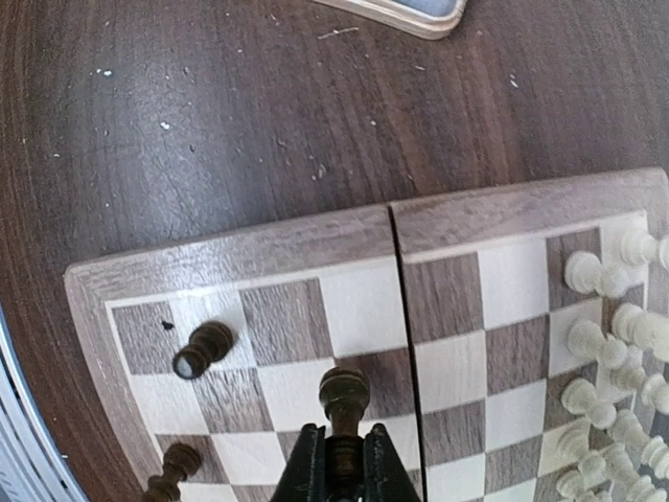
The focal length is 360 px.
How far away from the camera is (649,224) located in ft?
0.396

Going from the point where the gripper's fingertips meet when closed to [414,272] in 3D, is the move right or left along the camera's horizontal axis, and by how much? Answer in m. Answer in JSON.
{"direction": "right", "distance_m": 0.024}

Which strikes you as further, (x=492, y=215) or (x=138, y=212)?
(x=138, y=212)

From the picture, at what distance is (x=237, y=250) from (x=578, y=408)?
155 mm

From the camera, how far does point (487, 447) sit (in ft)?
0.429

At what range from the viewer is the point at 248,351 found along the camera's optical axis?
4.97 inches

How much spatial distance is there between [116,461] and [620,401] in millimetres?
289

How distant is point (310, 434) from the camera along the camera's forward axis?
0.264 ft

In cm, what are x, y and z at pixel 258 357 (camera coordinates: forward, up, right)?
(12.6, -4.1, -3.0)

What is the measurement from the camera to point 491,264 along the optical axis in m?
0.122

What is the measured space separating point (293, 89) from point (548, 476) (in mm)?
224

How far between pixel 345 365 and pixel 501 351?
6.1 centimetres

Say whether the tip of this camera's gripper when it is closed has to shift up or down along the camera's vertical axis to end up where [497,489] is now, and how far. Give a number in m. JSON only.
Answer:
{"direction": "down", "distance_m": 0.064}

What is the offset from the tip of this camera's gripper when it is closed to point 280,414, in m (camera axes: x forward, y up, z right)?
(0.037, -0.011, -0.025)

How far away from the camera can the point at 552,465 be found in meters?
0.133

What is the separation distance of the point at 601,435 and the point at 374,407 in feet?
0.423

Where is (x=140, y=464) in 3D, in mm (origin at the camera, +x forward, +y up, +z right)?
(135, -108, -99)

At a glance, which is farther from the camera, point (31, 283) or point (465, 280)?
point (31, 283)

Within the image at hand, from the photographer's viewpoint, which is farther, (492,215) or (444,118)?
(444,118)

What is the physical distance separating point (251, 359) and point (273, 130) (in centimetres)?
9.3

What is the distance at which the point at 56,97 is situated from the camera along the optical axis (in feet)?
0.457

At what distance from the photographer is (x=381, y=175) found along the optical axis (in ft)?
0.473

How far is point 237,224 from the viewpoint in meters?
0.147

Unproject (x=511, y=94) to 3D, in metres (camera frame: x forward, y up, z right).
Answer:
(0.140, 0.070, 0.079)

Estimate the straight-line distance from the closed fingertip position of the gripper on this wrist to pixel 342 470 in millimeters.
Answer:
23
